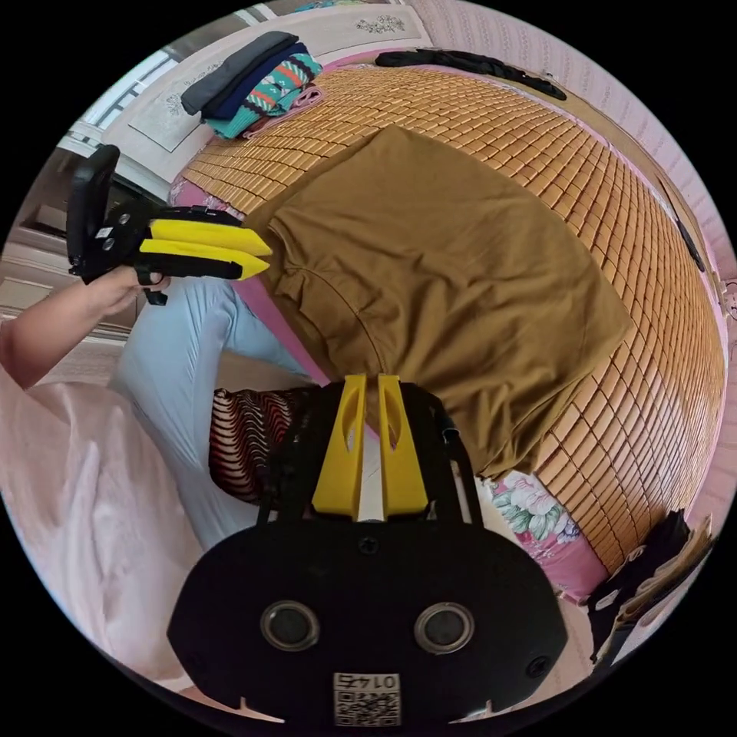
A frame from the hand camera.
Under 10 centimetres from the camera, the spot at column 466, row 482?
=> Yes
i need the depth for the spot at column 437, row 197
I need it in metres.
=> Around 0.196 metres
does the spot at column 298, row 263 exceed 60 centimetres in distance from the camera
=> No
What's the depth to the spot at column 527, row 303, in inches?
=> Around 6.9 inches
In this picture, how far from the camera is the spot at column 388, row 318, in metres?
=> Around 0.208 metres
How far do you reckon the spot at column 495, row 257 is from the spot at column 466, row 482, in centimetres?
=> Around 21.7 centimetres
